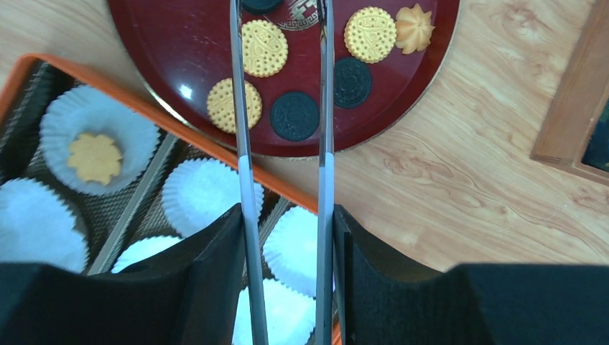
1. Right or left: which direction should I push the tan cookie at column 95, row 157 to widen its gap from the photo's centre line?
Left.
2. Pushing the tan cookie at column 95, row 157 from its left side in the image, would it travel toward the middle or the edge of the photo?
The middle.
